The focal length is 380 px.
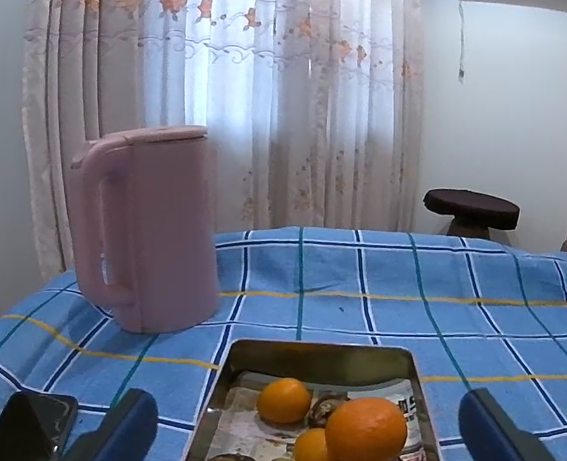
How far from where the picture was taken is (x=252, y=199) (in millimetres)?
1394

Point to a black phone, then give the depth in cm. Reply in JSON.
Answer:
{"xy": [28, 432], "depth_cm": 21.5}

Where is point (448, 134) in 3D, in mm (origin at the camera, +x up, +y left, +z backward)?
(718, -1150, -2442)

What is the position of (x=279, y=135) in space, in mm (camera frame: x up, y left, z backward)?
(385, 18, -1491)

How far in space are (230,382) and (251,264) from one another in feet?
0.752

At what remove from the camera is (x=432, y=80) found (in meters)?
2.410

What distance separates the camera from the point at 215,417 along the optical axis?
0.806 feet

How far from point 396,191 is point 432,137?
56.9cm

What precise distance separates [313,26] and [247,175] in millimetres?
709

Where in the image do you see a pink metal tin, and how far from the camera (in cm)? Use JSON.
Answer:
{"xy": [317, 352], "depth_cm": 29.1}

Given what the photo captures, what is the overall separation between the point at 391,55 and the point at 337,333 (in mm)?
2108

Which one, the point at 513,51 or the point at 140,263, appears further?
the point at 513,51

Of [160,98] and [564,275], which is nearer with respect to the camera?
[564,275]

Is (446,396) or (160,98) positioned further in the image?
(160,98)

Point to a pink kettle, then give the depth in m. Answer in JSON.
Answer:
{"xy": [145, 229], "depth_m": 0.361}

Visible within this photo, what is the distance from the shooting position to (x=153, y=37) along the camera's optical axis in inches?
37.59

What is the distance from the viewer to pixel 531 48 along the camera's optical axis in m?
1.945

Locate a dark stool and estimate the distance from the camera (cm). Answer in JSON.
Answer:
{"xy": [471, 208], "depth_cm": 195.7}

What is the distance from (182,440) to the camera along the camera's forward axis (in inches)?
9.40

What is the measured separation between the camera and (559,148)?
1.995m

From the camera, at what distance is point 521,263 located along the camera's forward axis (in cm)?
45.9
